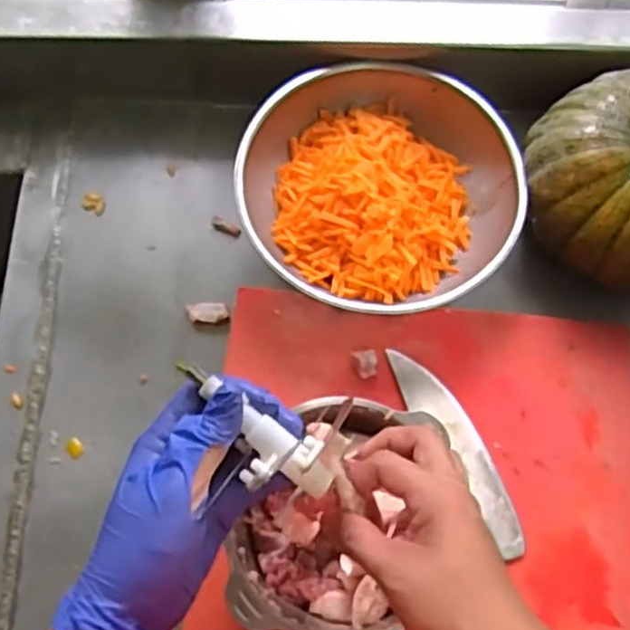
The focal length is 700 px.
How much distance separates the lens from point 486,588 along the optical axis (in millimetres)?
386

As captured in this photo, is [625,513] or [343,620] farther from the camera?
[625,513]

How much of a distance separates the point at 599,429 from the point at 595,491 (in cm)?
5.7

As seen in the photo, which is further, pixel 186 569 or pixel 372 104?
pixel 372 104

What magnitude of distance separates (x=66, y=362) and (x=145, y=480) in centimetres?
34.6

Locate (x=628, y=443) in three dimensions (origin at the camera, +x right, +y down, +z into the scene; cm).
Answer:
(28.8, 11.8, 63.5)

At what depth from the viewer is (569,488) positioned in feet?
2.046

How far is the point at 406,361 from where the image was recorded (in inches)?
26.01

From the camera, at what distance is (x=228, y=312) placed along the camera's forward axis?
70.1 cm

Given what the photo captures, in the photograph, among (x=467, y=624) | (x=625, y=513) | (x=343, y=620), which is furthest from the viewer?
(x=625, y=513)

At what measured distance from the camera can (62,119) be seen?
77.3 centimetres

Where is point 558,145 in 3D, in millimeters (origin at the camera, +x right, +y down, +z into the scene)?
(226, -158, 637)

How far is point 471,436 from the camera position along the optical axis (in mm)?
635

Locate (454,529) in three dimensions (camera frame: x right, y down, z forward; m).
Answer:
(0.080, 0.122, 0.399)

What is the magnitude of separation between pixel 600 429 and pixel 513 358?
0.101 metres

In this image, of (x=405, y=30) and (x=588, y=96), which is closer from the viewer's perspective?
(x=588, y=96)

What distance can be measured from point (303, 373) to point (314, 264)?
0.359 ft

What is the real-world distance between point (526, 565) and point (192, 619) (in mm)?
283

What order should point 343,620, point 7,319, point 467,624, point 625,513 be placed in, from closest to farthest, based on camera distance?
point 467,624 < point 343,620 < point 625,513 < point 7,319

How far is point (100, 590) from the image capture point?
377 mm

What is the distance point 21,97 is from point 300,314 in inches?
15.57

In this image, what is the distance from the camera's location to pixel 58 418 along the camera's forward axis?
2.244 ft

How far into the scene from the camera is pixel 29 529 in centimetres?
64.7
